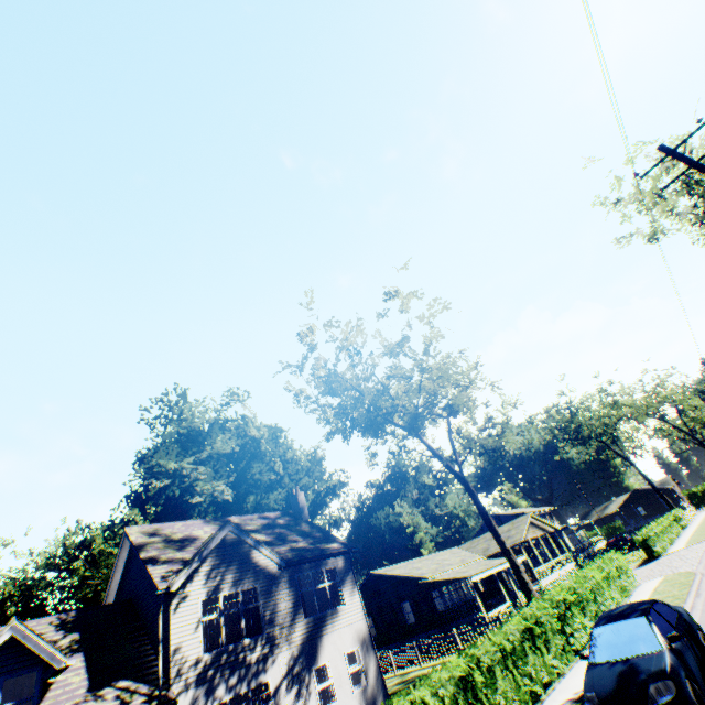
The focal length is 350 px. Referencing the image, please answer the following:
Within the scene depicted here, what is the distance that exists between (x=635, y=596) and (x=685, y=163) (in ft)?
65.0

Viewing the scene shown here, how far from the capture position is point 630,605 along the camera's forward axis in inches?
350

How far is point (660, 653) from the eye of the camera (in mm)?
7113

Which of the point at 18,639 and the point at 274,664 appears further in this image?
the point at 274,664

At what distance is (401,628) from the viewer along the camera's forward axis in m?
30.6

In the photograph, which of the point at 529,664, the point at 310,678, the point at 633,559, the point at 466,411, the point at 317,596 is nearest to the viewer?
the point at 529,664

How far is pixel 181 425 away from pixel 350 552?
106 feet

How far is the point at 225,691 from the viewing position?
1380 centimetres

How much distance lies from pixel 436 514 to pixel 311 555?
6055 cm

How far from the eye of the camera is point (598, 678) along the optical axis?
7328mm

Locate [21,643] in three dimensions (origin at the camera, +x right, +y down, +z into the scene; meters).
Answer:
(-10.81, 9.52, 11.52)

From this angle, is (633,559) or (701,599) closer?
(701,599)

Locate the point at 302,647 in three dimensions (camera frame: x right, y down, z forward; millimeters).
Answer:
(-2348, 13806, 16516)

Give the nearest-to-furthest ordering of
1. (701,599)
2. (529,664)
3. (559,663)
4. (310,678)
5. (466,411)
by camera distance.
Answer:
(529,664)
(559,663)
(701,599)
(310,678)
(466,411)

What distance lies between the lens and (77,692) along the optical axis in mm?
12227

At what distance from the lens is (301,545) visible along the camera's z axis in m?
20.6

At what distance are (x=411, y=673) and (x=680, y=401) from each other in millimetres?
76262

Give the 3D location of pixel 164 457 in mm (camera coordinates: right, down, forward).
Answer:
(-21912, 12273, 41125)

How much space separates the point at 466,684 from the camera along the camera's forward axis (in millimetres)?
9078

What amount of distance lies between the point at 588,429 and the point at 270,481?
4880 cm

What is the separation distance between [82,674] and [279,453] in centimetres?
3963

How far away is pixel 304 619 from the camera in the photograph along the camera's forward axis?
17.3 meters

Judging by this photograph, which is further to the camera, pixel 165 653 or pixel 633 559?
pixel 633 559
